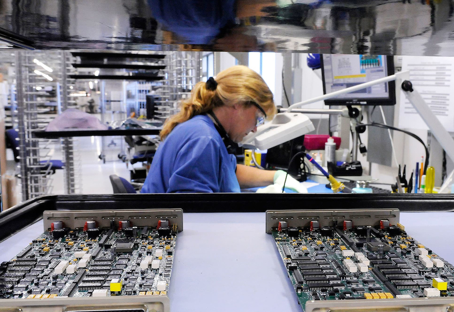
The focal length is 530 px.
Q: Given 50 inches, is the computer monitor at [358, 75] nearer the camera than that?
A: no
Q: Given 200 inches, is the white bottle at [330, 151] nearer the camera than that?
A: yes
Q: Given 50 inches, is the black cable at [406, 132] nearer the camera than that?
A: no
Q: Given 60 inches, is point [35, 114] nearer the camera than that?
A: no
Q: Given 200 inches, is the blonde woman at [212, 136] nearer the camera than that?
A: yes
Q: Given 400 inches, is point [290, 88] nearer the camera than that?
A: yes
